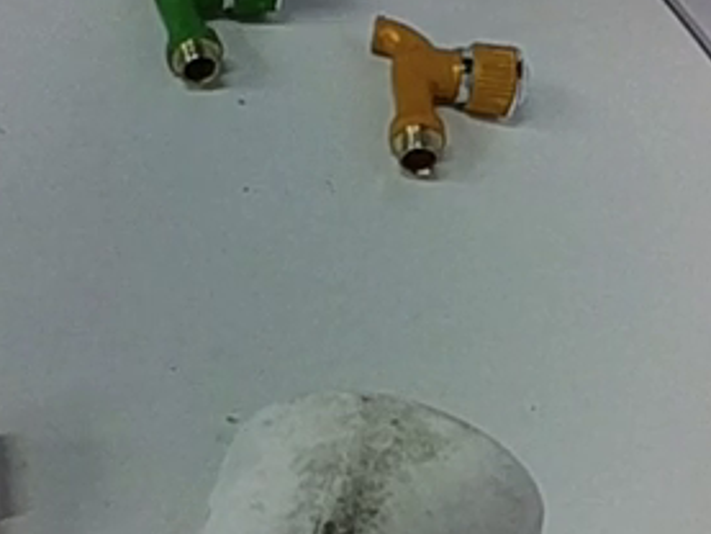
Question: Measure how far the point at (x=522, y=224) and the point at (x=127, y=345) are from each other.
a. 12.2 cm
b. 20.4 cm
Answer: b

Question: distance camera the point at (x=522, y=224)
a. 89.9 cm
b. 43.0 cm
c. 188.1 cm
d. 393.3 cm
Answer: b

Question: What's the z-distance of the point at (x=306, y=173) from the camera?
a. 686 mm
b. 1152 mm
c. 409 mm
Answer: c

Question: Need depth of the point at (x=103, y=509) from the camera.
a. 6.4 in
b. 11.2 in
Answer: b

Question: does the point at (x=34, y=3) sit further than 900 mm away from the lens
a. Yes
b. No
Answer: b

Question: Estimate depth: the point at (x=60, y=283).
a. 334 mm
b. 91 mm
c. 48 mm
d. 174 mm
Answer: a

